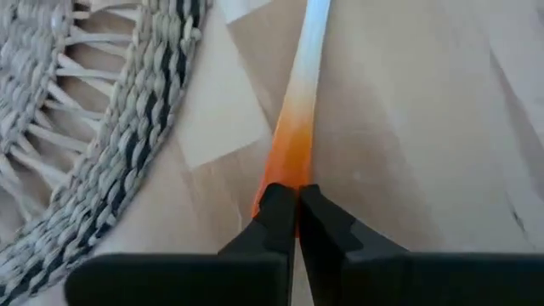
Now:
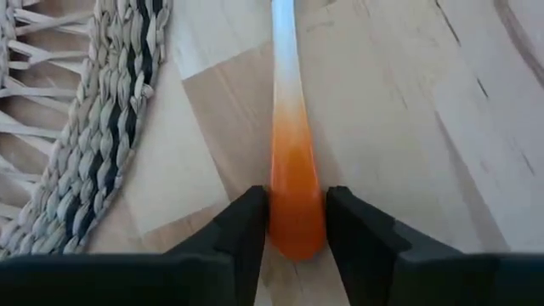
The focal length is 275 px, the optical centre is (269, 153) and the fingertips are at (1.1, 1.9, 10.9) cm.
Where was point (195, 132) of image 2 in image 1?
[240, 72]
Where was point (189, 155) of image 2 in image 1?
[234, 95]
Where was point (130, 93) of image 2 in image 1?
[180, 36]
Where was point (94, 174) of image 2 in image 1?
[149, 112]
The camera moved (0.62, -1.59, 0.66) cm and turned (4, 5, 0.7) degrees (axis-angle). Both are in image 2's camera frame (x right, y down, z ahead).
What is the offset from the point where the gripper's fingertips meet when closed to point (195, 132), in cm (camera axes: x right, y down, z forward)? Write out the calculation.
Match in image 1: (240, 72)
Lens distortion: small
Corrected for the turn = (240, 72) rotated by (-4, -5, -0.7) degrees = (215, 92)
Disparity in y = 92 − 132 = -40 px
Pixels from centre = 92 − 153 = -61 px
Depth = (focal length × move down − pixels from centre × move ahead) ÷ disparity = (275 × (-1.59) − (-61) × 0.66) ÷ (-40) = (-437.25 − (-40.26)) ÷ (-40) = -396.99 ÷ (-40) = 9.9 cm
Right of the camera = (x − centre x) × depth ÷ focal length = (195 − 269) × 9.9 ÷ 275 = -2.7 cm
Down from the camera = (y − centre y) × depth ÷ focal length = (132 − 153) × 9.9 ÷ 275 = -0.8 cm
Offset = (right, down, depth) − fingertips = (-2.7, -0.8, 9.9) − (1.1, 1.9, 10.9) = (-3.8, -2.7, -1.0) cm
Between the fingers? no
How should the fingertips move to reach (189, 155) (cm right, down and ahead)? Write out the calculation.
Match in image 1: (234, 95)
Lens distortion: small
Corrected for the turn = (234, 95) rotated by (-4, -5, -0.7) degrees = (209, 115)
Disparity in y = 115 − 155 = -40 px
Pixels from centre = 115 − 153 = -38 px
Depth = (focal length × move down − pixels from centre × move ahead) ÷ disparity = (275 × (-1.59) − (-38) × 0.66) ÷ (-40) = (-437.25 − (-25.08)) ÷ (-40) = -412.17 ÷ (-40) = 10.3 cm
Right of the camera = (x − centre x) × depth ÷ focal length = (189 − 269) × 10.3 ÷ 275 = -3.0 cm
Down from the camera = (y − centre y) × depth ÷ focal length = (155 − 153) × 10.3 ÷ 275 = 0.1 cm
Offset = (right, down, depth) − fingertips = (-3.0, 0.1, 10.3) − (1.1, 1.9, 10.9) = (-4.1, -1.8, -0.6) cm
Between the fingers? no
